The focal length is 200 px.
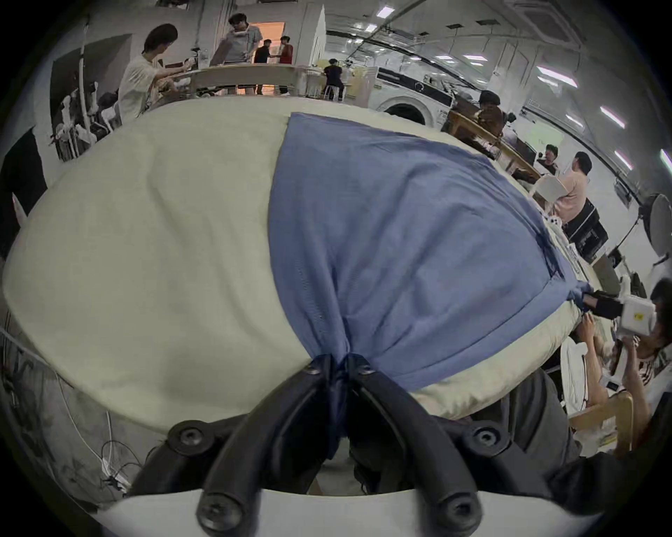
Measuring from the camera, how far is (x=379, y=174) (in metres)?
0.234

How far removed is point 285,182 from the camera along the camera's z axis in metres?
0.187

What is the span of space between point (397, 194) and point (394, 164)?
0.081 metres

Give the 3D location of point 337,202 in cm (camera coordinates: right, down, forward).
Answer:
(0.2, -6.6, 19.0)

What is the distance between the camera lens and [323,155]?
228 mm

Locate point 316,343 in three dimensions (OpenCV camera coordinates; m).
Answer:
(-0.014, 0.050, 0.128)

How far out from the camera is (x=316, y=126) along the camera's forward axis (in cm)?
29.5

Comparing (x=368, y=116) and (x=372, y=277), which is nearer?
(x=372, y=277)

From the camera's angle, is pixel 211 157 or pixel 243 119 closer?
pixel 211 157

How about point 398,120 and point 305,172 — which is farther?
point 398,120

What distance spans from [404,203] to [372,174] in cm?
5.7

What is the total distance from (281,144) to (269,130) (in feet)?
0.241

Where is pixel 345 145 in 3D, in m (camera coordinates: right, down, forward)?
(0.014, -0.185, 0.261)

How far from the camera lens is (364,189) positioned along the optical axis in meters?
0.209

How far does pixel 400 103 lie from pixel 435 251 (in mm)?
1392

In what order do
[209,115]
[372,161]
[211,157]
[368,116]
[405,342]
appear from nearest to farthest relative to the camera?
[405,342] → [211,157] → [372,161] → [209,115] → [368,116]

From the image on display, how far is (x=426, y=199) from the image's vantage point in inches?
8.88

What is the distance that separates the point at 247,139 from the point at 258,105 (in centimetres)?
34.1

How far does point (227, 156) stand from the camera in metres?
0.191

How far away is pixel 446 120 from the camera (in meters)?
1.065

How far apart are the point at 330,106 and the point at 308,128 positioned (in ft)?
1.558

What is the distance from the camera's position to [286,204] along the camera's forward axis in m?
0.173

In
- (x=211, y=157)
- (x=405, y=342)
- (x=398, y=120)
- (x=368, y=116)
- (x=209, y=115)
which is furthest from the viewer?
(x=398, y=120)
